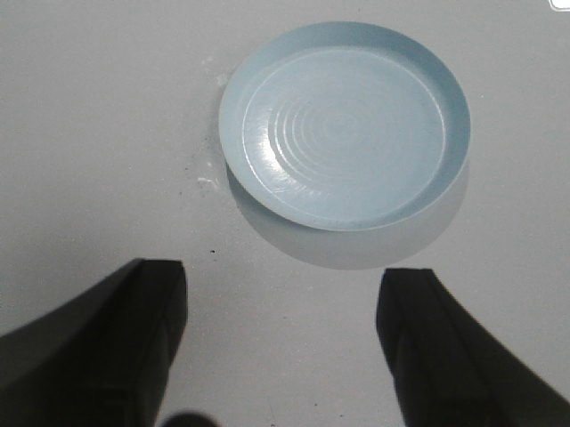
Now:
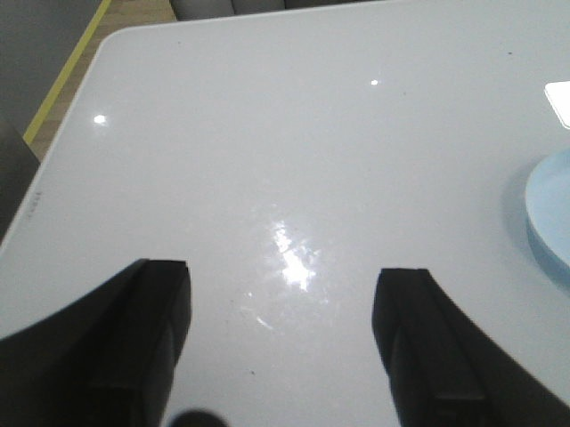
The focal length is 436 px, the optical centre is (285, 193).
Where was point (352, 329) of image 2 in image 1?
[327, 199]
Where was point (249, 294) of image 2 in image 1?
[205, 158]
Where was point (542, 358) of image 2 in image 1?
[545, 229]
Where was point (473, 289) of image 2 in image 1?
[472, 153]
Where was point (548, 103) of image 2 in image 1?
out of view
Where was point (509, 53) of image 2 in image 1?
out of view
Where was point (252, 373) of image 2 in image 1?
[208, 247]
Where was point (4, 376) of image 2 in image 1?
on the gripper
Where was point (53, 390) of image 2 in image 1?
on the gripper
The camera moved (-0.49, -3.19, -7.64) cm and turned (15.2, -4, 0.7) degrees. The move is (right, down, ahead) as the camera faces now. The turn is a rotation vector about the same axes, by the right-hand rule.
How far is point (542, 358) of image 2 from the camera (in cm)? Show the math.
Same point in image 1: (545, 229)
Lens distortion: small
Corrected for the turn = (545, 229) rotated by (-15.2, 4, -0.7) degrees = (607, 352)
Disparity in x = 607 − 542 = 65 px
Pixels from centre = 607 − 285 = 322 px
Depth = (focal length × move right − pixels from centre × move ahead) / disparity = (436 × (-0.49) − 322 × (-7.64)) / 65 = (-213.64 − (-2460.08)) / 65 = 2246.44 / 65 = 34.6 cm
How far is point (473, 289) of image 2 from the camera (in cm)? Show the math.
Same point in image 1: (472, 153)
Lens distortion: small
Corrected for the turn = (472, 153) rotated by (-15.2, 4, -0.7) degrees = (512, 268)
Disparity in x = 512 − 473 = 39 px
Pixels from centre = 512 − 285 = 227 px
Depth = (focal length × move right − pixels from centre × move ahead) / disparity = (436 × (-0.49) − 227 × (-7.64)) / 39 = (-213.64 − (-1734.28)) / 39 = 1520.64 / 39 = 39.0 cm
